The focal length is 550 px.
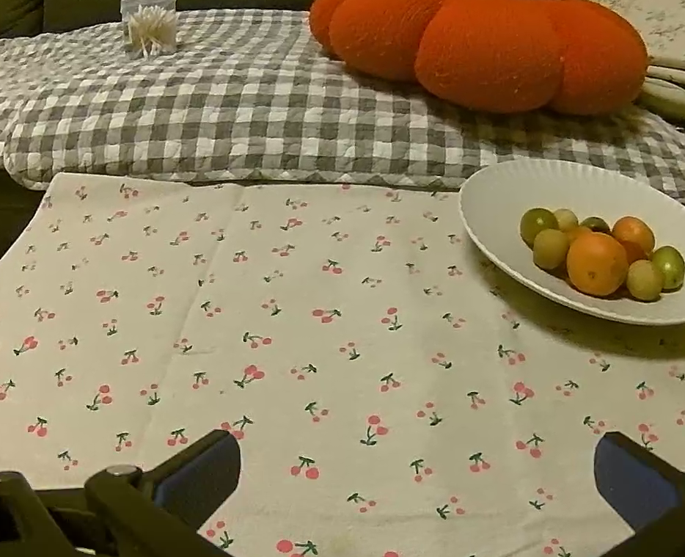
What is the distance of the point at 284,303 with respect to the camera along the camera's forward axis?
0.350m

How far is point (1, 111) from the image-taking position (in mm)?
499

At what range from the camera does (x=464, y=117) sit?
0.480 meters

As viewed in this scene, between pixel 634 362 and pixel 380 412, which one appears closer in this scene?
pixel 380 412

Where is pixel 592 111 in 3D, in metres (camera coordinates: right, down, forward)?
(0.233, -0.162, 0.464)

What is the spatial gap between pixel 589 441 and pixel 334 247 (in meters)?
0.220

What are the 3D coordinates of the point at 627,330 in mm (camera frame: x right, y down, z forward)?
(192, 34, 334)

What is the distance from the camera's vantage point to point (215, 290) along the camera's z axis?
35.7cm

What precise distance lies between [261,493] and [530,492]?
129 millimetres

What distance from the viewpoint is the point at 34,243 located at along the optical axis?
15.77 inches

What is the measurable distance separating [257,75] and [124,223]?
0.193m

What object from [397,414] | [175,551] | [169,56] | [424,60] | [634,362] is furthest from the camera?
[169,56]

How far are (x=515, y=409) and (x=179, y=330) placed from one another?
204mm

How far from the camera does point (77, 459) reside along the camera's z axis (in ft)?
0.816

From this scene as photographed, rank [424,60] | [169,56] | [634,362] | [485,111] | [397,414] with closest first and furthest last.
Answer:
[397,414] → [634,362] → [424,60] → [485,111] → [169,56]

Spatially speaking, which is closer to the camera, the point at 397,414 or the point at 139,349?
the point at 397,414

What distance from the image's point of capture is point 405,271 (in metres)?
0.368

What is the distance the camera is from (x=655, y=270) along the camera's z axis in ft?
1.050

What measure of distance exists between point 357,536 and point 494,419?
100 millimetres

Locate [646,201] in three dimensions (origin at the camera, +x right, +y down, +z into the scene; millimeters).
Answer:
(257, -70, 413)

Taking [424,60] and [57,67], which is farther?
[57,67]

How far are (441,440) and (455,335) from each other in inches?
3.02

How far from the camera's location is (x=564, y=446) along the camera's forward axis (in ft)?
0.853
